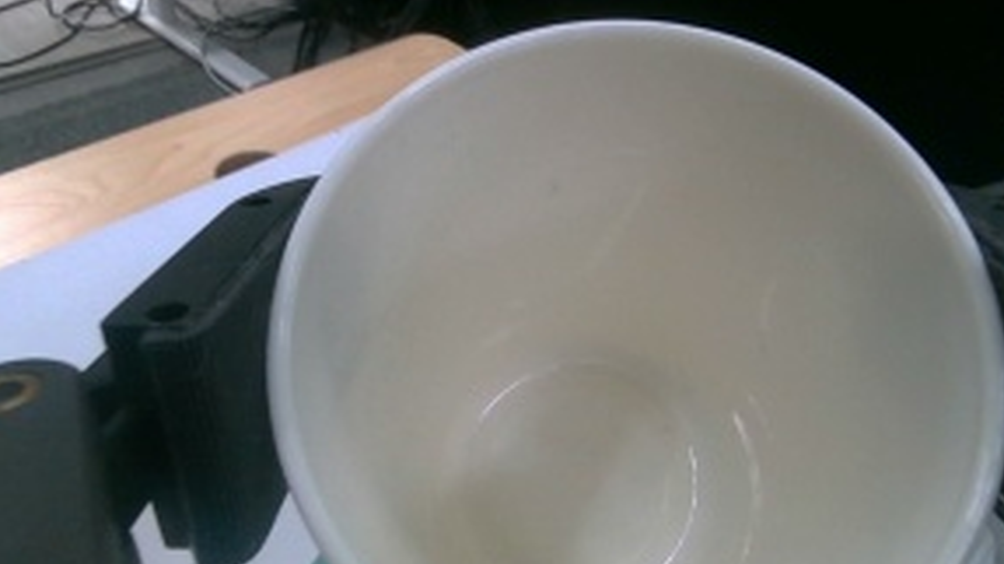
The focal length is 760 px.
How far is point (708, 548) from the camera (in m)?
0.109
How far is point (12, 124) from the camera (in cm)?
141.9
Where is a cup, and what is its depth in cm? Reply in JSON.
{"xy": [638, 366], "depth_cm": 12.7}
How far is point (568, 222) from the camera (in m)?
0.112
